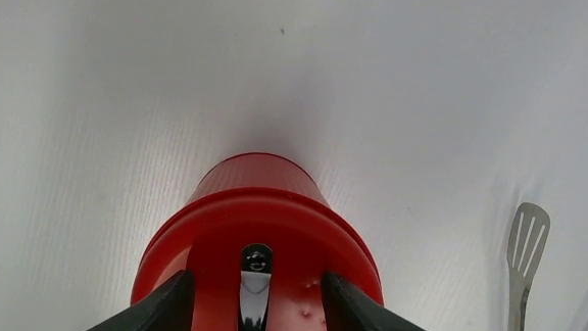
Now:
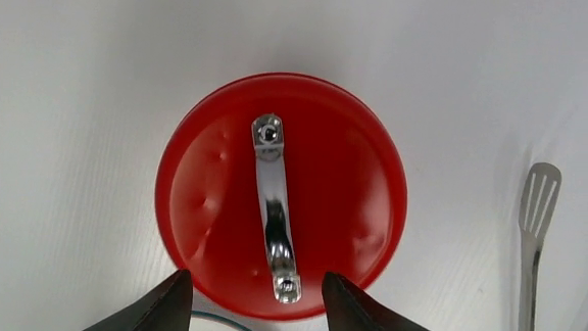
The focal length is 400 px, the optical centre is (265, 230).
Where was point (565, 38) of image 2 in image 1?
[553, 84]
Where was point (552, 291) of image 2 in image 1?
[538, 325]
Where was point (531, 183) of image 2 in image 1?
[519, 222]
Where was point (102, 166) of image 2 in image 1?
[88, 210]
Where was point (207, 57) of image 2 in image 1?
[196, 101]
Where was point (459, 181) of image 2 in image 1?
[450, 222]
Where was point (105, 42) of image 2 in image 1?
[88, 85]
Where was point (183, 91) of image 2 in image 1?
[171, 135]
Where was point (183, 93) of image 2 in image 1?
[171, 137]
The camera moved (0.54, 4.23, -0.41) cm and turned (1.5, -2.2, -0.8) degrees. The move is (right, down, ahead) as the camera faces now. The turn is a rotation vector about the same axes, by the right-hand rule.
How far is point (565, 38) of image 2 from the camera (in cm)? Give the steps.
In image 1: (553, 84)
Lens distortion: small
Without the rotation = (553, 84) rotated by (-1.5, 2.2, 0.8) degrees = (576, 96)
Parallax in y = 96 - 38 = 58 px
Pixels from centre = 96 - 230 = -134 px
Depth = (focal length * move down - pixels from centre * move ahead) / parallax = (400 * 4.23 - (-134) * (-0.41)) / 58 = (1692 - 54.94) / 58 = 1637.06 / 58 = 28.2 cm
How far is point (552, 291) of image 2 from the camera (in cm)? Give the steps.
In image 1: (538, 325)
Lens distortion: small
Without the rotation = (538, 325) rotated by (-1.5, 2.2, 0.8) degrees = (562, 343)
Parallax in y = 343 - 291 = 52 px
Pixels from centre = 343 - 230 = 113 px
Depth = (focal length * move down - pixels from centre * move ahead) / parallax = (400 * 4.23 - 113 * (-0.41)) / 52 = (1692 - (-46.33)) / 52 = 1738.33 / 52 = 33.4 cm
